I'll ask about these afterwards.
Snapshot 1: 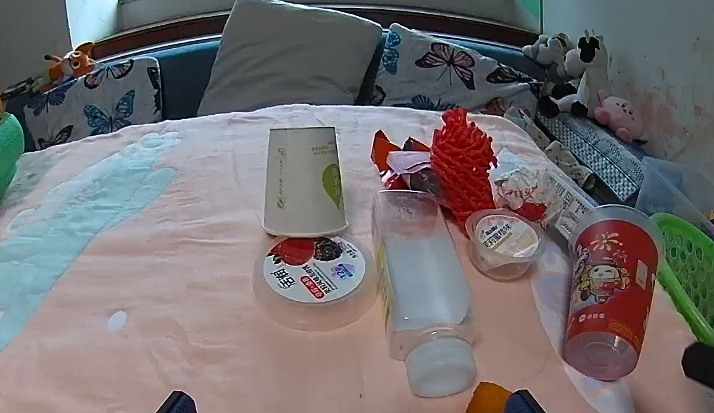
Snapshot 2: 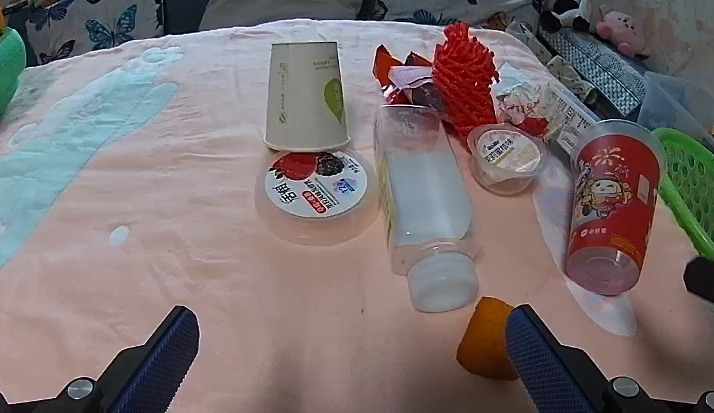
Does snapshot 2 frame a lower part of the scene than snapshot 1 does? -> yes
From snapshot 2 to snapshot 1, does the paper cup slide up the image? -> no
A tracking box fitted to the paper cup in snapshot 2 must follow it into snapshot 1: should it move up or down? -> down
